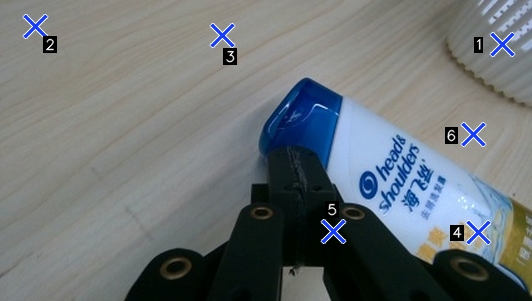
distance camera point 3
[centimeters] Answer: 17.0 centimetres
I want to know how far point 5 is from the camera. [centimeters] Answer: 7.0 centimetres
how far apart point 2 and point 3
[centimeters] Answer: 10.6 centimetres
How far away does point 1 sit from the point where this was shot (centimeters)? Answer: 15.6 centimetres
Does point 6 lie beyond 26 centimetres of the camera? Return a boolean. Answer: false
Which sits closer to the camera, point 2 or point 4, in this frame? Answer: point 4
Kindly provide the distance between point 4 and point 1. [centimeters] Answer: 12.0 centimetres
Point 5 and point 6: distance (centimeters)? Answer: 14.6 centimetres
